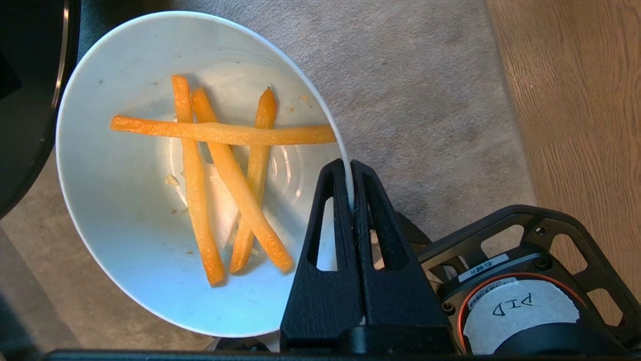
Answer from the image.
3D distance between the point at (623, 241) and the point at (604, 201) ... 11.6 centimeters
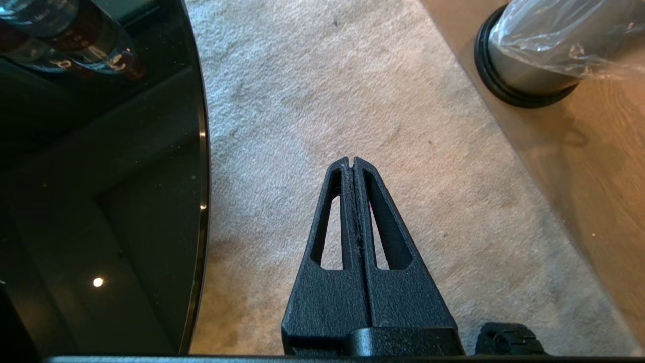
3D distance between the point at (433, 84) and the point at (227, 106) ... 42.7 centimeters
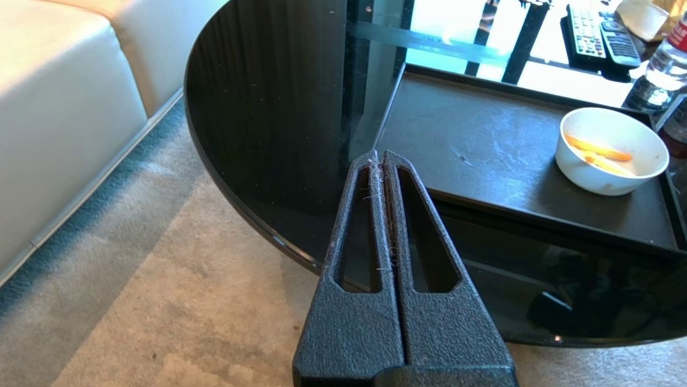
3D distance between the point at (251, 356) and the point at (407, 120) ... 53.1 centimeters
